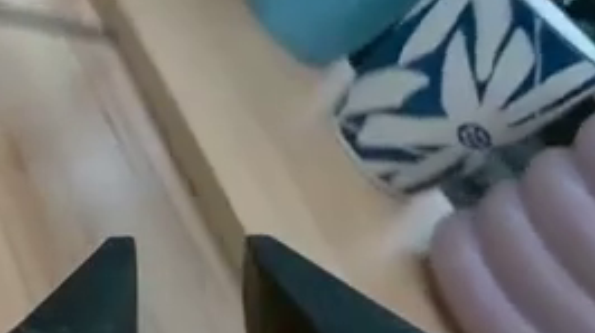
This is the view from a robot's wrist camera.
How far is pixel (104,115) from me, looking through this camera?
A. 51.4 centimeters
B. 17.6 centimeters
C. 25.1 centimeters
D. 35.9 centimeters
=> A
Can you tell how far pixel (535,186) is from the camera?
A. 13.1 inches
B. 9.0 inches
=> A
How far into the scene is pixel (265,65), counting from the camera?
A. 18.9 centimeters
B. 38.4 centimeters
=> B
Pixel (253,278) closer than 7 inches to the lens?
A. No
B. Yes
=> B
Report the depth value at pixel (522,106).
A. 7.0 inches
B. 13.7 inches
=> B
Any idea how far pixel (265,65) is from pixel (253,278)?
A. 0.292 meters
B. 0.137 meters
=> A
